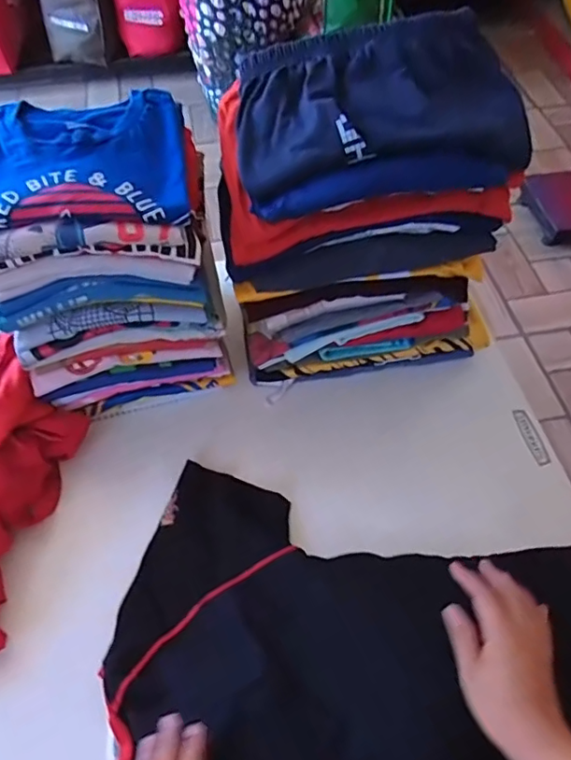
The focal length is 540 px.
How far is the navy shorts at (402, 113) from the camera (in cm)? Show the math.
Edges: (237, 132), (521, 96)
Real span ≈ 25.3 cm
Span in the image = √((521 − 237)² + (132 − 96)²) = 286 px
Depth = focal length × real span / span in the image = 540 × 25.3 / 286 = 47.8 cm
